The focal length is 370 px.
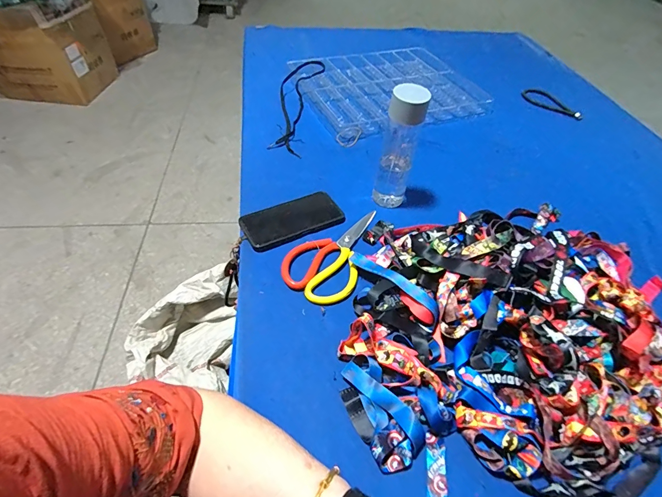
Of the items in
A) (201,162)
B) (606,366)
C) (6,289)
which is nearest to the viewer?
(606,366)

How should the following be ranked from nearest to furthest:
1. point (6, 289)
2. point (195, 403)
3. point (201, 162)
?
1. point (195, 403)
2. point (6, 289)
3. point (201, 162)

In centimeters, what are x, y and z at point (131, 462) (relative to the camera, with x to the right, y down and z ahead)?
(-14.8, 15.8, 27.3)

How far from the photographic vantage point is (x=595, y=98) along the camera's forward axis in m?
1.01

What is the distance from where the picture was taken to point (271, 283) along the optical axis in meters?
0.54

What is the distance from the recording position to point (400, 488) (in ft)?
1.22

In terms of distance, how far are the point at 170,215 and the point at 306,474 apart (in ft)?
5.10

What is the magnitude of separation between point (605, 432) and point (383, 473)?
241mm

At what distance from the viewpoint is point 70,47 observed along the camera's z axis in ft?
7.01

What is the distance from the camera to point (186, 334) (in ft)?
3.31

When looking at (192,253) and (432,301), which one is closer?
(432,301)

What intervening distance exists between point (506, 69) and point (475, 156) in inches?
19.88

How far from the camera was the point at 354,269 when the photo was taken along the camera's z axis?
0.55m

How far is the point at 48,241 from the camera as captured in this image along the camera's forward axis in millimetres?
1511

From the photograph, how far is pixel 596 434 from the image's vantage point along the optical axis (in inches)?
15.89

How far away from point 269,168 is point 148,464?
541 millimetres

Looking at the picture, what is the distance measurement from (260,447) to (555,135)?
3.077 ft

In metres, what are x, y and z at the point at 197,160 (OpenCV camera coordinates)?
(-0.718, -0.474, 1.978)

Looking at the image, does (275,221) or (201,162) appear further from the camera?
(201,162)

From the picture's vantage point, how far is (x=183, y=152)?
2.04m

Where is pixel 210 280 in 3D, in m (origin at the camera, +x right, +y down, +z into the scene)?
(-0.309, 0.082, 0.941)

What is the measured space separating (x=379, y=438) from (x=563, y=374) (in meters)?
0.23
